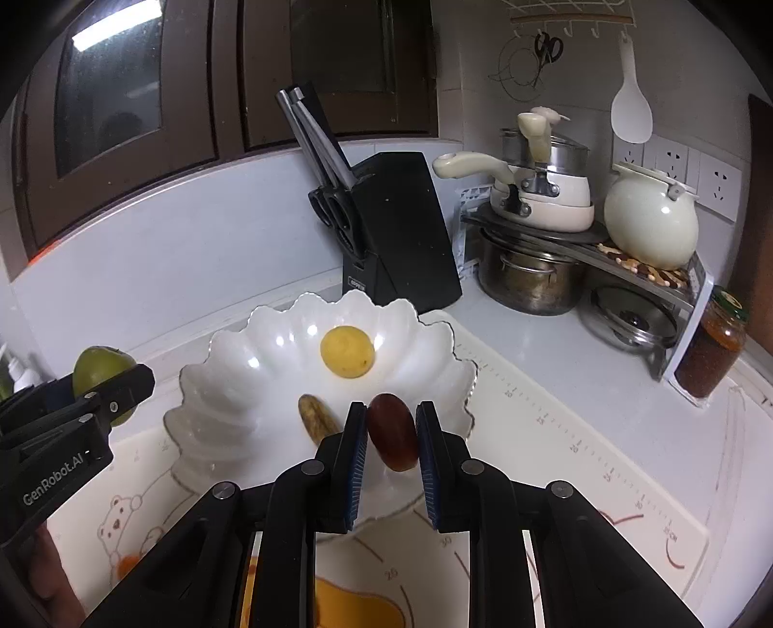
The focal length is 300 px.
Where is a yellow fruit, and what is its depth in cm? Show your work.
Position in the image: (347, 349)
Endpoints: (335, 327), (359, 376)
Apparent span = sqrt((359 - 335)^2 + (376 - 327)^2) = 55 px
Physical span: about 5.8 cm
Depth = focal length * physical span / apparent span = 300 * 5.8 / 55 = 31.6 cm
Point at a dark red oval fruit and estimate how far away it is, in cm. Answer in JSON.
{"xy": [390, 419], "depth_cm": 11.6}
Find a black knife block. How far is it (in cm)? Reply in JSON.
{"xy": [409, 262], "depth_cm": 36.4}
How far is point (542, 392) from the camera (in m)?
0.305
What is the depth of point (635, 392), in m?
0.284
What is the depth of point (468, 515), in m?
0.064
